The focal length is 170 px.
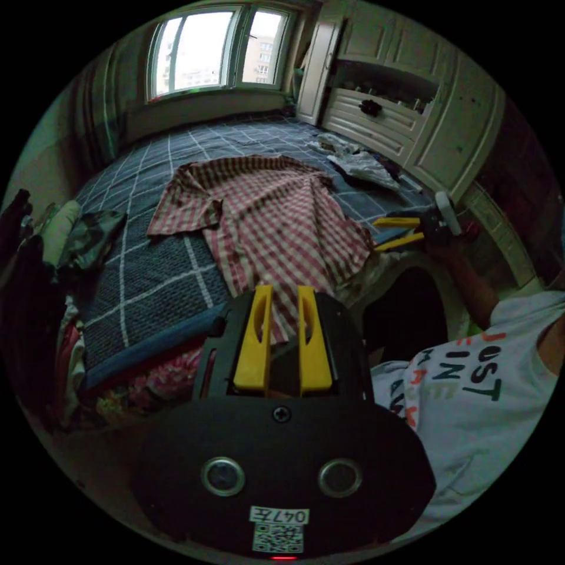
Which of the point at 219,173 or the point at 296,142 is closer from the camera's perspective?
the point at 219,173

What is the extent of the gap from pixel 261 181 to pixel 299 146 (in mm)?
782

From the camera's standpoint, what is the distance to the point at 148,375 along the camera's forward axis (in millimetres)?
237

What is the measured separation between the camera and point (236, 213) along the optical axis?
1.570 feet

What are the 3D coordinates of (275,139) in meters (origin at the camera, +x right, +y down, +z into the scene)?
(-0.075, -1.182, 1.021)

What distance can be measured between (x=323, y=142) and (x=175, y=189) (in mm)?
1129

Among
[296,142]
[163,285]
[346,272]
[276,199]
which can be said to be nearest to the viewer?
[163,285]

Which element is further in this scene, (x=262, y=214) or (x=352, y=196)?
(x=352, y=196)

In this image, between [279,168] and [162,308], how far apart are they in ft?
2.54

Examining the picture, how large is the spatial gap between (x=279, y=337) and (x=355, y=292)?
10.48 inches

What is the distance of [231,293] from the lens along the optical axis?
34.2cm

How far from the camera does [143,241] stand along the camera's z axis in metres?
0.39

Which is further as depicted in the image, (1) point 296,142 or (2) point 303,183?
(1) point 296,142

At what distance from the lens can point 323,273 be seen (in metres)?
0.40

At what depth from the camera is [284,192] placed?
22.85 inches

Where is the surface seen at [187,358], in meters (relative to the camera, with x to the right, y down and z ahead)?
(-0.192, 0.141, 0.277)

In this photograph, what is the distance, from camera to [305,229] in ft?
1.52

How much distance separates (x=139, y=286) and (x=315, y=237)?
19.31 inches

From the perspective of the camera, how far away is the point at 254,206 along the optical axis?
503 millimetres

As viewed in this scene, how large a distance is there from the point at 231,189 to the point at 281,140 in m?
0.96

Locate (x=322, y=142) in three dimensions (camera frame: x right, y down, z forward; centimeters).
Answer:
(29.2, -111.0, 97.1)

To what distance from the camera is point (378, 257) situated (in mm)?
511

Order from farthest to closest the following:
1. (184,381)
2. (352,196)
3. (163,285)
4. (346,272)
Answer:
(352,196)
(346,272)
(163,285)
(184,381)
